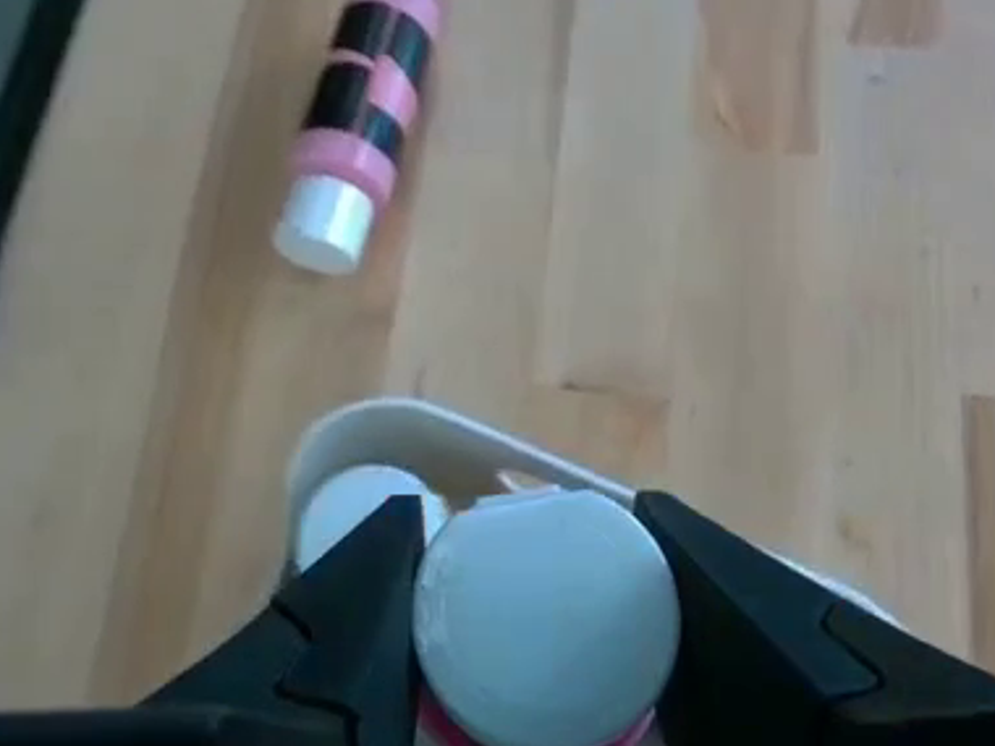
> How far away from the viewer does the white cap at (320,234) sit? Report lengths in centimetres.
The white cap at (320,234) sits about 25.7cm away.
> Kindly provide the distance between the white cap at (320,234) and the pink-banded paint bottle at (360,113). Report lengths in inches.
1.6in or so.
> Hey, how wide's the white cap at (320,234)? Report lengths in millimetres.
27mm wide.
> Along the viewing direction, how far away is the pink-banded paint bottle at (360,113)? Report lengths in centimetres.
I'd say 26.5cm.
